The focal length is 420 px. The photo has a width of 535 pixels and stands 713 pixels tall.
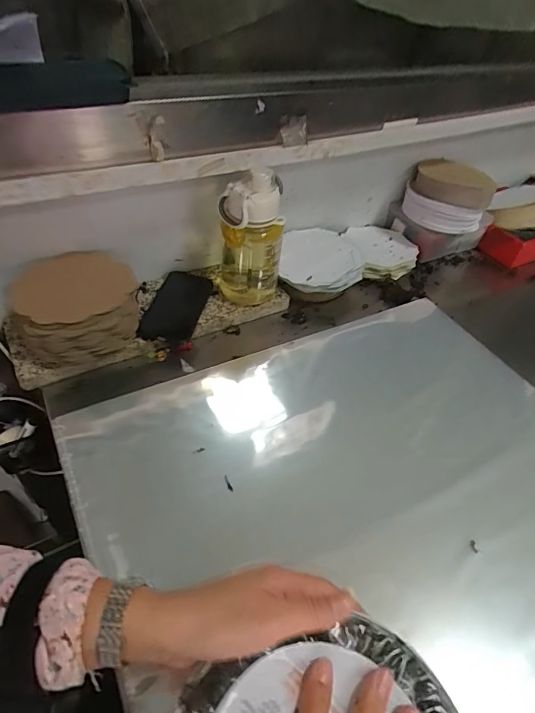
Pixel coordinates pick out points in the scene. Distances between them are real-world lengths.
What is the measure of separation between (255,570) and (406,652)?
0.12m

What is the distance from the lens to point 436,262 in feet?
2.88

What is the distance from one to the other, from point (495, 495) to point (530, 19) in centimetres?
109.0

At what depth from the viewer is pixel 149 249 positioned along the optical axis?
2.109 feet

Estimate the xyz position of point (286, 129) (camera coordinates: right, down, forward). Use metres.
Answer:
(0.027, -0.319, 0.589)

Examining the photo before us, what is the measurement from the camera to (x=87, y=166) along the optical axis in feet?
1.56

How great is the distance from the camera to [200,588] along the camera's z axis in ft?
1.01

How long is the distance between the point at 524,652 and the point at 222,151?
2.152 ft

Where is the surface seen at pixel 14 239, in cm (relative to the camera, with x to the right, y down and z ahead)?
(-31.7, -14.7, 52.6)

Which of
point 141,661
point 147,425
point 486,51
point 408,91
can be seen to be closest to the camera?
point 141,661

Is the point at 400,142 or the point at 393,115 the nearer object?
the point at 393,115

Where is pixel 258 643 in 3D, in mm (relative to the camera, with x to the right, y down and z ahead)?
(-6, 191, 280)

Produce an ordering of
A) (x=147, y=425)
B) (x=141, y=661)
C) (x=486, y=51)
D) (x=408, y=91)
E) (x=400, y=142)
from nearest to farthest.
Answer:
(x=141, y=661) → (x=147, y=425) → (x=408, y=91) → (x=400, y=142) → (x=486, y=51)

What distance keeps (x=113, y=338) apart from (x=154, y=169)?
0.21 meters

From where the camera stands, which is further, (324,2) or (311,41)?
(311,41)

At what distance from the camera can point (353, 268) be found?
0.71m

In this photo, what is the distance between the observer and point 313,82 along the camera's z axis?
0.60 m

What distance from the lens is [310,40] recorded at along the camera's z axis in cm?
75.3

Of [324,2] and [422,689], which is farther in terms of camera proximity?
[324,2]

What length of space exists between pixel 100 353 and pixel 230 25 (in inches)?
20.51

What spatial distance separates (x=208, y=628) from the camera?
27.9cm

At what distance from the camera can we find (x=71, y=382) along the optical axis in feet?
1.85

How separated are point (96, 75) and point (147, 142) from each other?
0.257 ft
